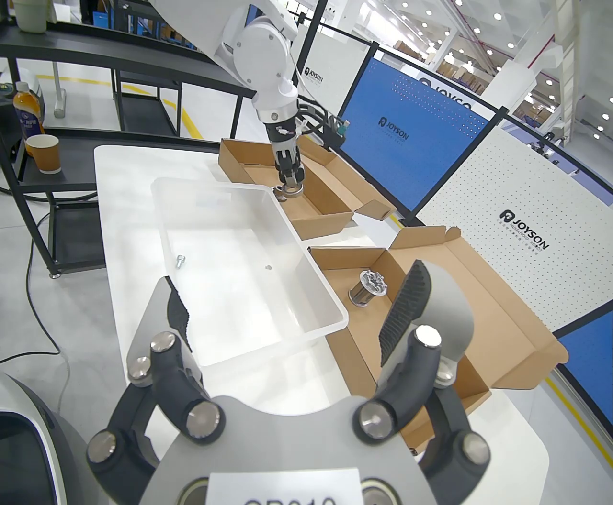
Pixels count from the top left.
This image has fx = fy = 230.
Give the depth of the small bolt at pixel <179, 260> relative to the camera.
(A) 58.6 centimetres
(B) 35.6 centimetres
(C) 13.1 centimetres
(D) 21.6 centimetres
B
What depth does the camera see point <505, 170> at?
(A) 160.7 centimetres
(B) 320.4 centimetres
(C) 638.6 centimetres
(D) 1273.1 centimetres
A
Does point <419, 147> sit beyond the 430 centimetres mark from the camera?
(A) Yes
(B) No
B
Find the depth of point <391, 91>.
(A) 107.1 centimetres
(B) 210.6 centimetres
B
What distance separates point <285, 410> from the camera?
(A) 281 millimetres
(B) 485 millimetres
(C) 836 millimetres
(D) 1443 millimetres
A
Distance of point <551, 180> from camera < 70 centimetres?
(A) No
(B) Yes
A
